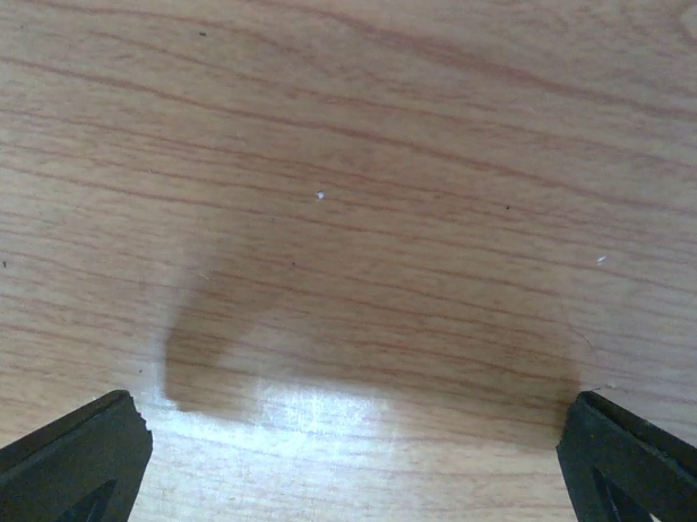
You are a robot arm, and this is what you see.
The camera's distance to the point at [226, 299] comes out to 99mm.
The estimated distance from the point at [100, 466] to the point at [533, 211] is 95mm.
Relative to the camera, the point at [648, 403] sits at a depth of 96mm.
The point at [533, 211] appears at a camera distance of 89mm.
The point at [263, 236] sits 96mm from the camera.
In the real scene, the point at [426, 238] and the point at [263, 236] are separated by 35mm, point to point.
